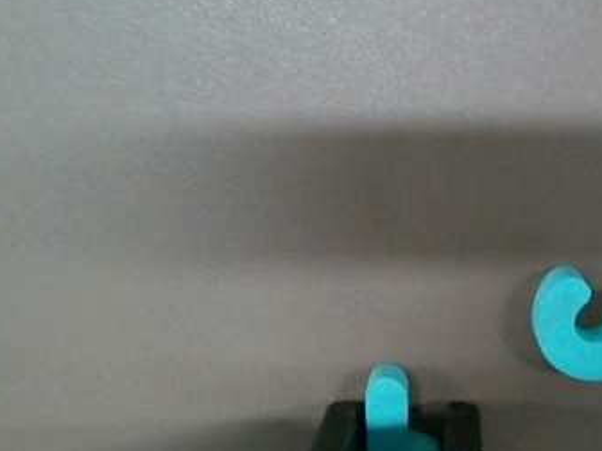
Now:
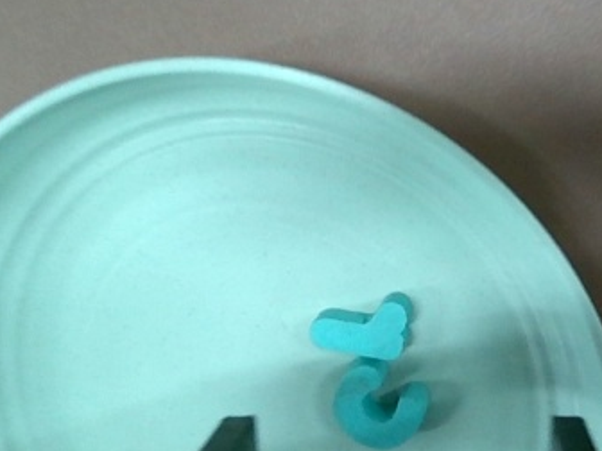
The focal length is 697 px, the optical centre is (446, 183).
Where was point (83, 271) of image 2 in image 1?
out of view
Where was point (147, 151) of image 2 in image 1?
out of view
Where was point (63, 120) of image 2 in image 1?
out of view
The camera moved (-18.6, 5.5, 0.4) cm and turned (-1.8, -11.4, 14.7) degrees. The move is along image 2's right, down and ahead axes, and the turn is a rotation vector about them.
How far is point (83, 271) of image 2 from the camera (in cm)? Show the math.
In image 1: out of view, so can't triangulate
Depth ~ 19.1 cm
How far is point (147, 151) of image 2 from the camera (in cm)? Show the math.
In image 1: out of view, so can't triangulate
Depth ~ 17.8 cm
